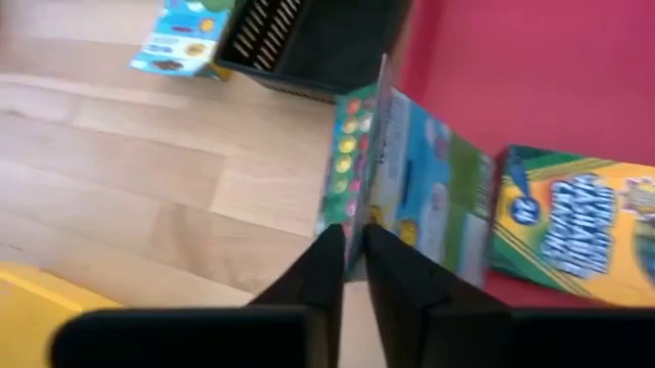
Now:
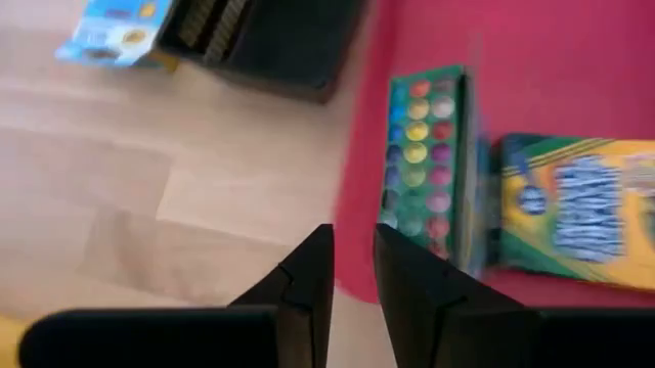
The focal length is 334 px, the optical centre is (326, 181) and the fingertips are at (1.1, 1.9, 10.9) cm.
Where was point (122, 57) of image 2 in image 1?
[184, 68]
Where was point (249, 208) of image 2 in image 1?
[291, 205]
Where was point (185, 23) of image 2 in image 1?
[241, 34]
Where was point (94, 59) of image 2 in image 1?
[160, 70]
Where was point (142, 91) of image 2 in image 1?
[201, 97]
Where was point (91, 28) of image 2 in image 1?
[159, 41]
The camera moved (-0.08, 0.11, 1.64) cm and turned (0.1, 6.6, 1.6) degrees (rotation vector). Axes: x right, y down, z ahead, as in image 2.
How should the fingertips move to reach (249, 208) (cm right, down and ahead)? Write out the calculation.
Same point in image 1: (291, 205)
Lens distortion: small
Without the rotation = (291, 205) rotated by (-0.1, -6.6, -1.6) degrees = (252, 208)
Parallax in x = 252 − 249 = 3 px, too small to triangulate
Estimated depth ≈ 21.9 cm
Right of the camera = (x − centre x) × depth / focal length = (249 − 326) × 21.9 / 334 = -5.0 cm
Down from the camera = (y − centre y) × depth / focal length = (208 − 181) × 21.9 / 334 = 1.8 cm
Offset = (right, down, depth) − fingertips = (-5.0, 1.8, 21.9) − (1.1, 1.9, 10.9) = (-6.1, -0.1, 11.0) cm
Between the fingers? no
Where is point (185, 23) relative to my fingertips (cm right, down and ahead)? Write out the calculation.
Same point in image 1: (241, 34)
Lens distortion: small, but the parallax is too slight for a reliable depth
Estimated depth ≈ 21.0 cm
Right of the camera ≈ -8.9 cm
Down from the camera ≈ -10.1 cm
Offset = (right, down, depth) − fingertips = (-8.9, -10.1, 21.0) − (1.1, 1.9, 10.9) = (-10.0, -12.0, 10.1) cm
Between the fingers? no
